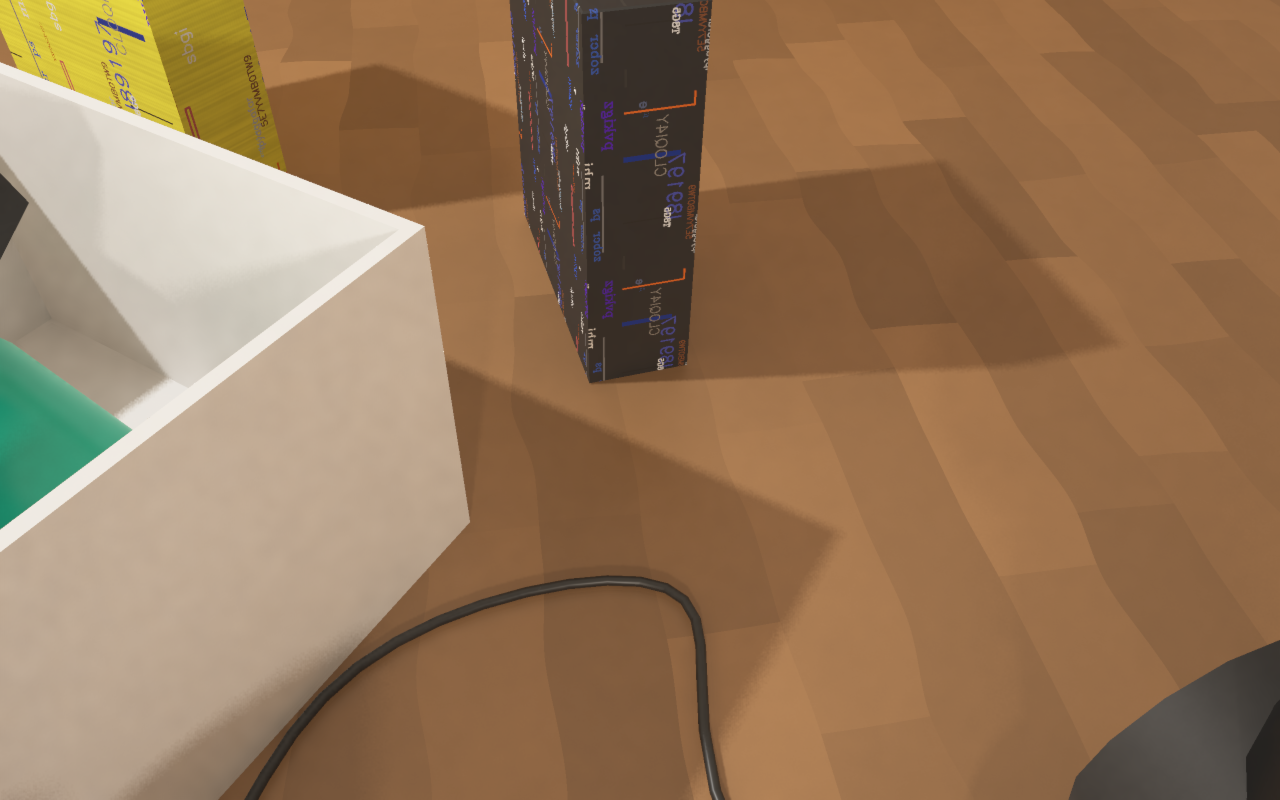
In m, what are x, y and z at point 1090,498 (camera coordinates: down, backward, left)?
(0.049, -0.506, -0.224)

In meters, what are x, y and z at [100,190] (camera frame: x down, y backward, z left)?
(-0.096, -0.463, 0.246)

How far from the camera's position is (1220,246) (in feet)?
2.176

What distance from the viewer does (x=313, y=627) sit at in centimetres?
40.3

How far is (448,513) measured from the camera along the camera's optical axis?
0.466 m

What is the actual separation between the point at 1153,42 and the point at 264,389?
0.847m

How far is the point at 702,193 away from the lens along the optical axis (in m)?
0.696

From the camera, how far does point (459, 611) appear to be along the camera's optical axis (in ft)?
1.464

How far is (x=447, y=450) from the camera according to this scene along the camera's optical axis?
0.444m

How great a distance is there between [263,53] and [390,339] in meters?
0.568

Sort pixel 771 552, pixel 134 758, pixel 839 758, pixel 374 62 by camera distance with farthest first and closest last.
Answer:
pixel 374 62
pixel 771 552
pixel 839 758
pixel 134 758

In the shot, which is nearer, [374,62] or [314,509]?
[314,509]

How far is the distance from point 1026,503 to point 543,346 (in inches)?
10.66

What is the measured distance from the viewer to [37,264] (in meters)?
0.549

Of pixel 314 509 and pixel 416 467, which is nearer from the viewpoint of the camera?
pixel 314 509

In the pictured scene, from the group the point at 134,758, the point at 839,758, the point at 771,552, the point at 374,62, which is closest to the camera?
the point at 134,758

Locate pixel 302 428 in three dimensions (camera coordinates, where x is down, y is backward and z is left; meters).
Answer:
(0.010, -0.351, 0.116)

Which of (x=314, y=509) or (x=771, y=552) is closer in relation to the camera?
(x=314, y=509)

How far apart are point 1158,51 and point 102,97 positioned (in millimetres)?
818

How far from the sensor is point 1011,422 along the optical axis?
0.543 meters

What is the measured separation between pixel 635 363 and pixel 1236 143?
0.520 m

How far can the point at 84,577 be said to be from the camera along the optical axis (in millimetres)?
290

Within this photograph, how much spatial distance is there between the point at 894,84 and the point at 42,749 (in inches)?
28.84
